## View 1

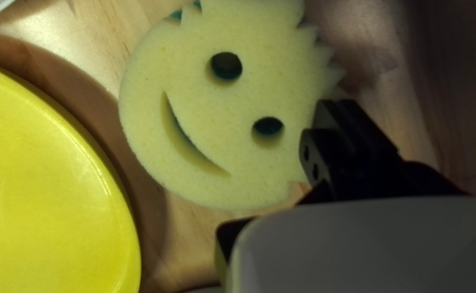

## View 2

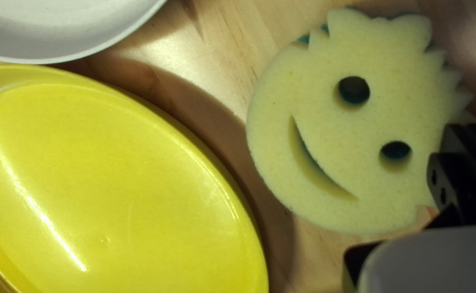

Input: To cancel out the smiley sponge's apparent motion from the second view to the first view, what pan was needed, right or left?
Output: Left.
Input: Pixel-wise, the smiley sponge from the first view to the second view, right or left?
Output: Right.
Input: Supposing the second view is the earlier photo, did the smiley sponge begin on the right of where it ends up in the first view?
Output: Yes.
